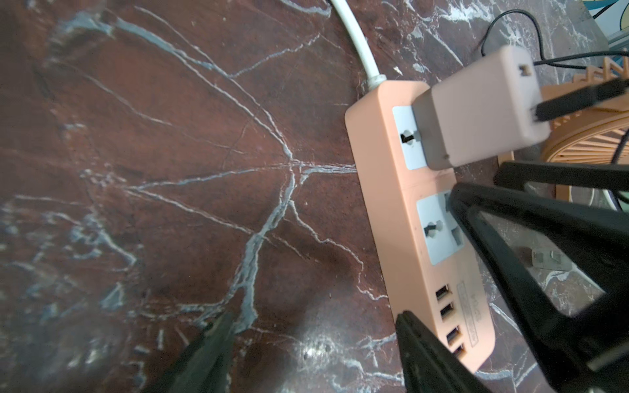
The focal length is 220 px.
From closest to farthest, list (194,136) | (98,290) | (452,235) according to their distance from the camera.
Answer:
(98,290) < (194,136) < (452,235)

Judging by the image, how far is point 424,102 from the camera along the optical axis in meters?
0.118

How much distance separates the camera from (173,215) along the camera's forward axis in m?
0.095

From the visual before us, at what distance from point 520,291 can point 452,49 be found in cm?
21.1

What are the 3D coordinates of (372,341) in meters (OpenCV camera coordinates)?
(0.035, 0.081, 0.131)

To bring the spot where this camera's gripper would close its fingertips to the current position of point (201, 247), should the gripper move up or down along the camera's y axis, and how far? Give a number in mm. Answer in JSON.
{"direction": "up", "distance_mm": 29}

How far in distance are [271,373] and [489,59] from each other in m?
0.163

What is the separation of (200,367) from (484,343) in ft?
0.495

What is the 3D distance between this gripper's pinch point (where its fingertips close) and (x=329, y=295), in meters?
0.028

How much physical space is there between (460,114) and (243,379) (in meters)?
0.153

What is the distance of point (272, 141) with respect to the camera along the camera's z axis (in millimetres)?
119

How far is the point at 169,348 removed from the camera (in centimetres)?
8.9

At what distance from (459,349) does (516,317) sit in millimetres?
44

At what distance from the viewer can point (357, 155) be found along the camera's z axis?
0.137 m

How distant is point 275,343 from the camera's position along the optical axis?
107mm

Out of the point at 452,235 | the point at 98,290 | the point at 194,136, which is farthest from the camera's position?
the point at 452,235

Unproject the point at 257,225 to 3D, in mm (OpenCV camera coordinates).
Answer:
(-28, 14, 110)

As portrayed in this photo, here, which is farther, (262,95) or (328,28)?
(328,28)

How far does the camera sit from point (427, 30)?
0.197 m

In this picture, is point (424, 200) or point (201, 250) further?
point (424, 200)

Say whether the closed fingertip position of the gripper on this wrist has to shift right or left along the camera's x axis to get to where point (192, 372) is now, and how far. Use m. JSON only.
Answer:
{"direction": "left", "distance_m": 0.036}

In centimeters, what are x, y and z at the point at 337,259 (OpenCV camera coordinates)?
(1.4, 3.4, 12.7)

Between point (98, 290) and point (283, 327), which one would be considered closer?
point (98, 290)

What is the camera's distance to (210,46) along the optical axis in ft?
0.365

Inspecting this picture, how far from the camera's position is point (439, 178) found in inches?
5.07

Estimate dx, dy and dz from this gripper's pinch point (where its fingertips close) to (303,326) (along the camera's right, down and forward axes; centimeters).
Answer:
(-0.5, 1.3, 1.9)

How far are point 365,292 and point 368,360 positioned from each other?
0.115 ft
